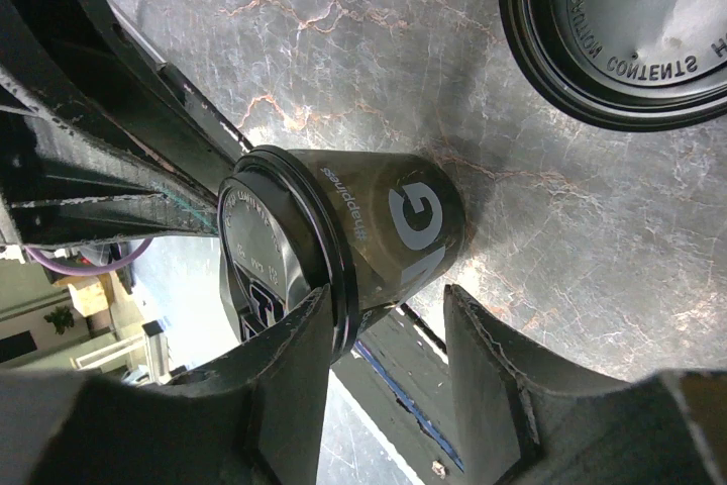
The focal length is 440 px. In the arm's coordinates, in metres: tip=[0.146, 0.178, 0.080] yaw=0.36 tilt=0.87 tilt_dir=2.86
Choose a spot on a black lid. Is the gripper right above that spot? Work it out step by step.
Black lid: pixel (643, 65)
Where the gripper would land: (509, 229)
Error right in the picture ≈ 0.050 m
Error up in the picture ≈ 0.073 m
Picture right, in the arm's axes = (cos(yaw), sin(yaw)) = (cos(0.36), sin(0.36)) = (0.936, 0.352)
Picture up, in the arm's axes = (-sin(yaw), cos(yaw)) = (-0.352, 0.936)
Move = error right × picture right + error up × picture up = 0.050 × (0.936, 0.352) + 0.073 × (-0.352, 0.936) = (0.021, 0.086) m
New position = tip + move = (0.146, 0.178) + (0.021, 0.086) = (0.167, 0.264) m
Length of the move = √(0.021² + 0.086²) = 0.089 m
Lined up (within 0.02 m)? 0.089 ≥ 0.02, so no
